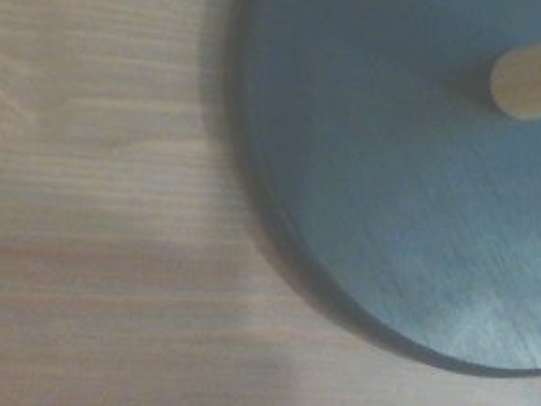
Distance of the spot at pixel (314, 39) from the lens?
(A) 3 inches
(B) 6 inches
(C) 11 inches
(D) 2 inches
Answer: (C) 11 inches
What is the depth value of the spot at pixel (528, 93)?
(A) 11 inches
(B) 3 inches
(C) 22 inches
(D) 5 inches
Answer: (A) 11 inches
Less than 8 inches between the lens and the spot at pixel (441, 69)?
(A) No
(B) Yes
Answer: (A) No
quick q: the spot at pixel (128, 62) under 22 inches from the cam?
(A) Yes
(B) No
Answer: (A) Yes
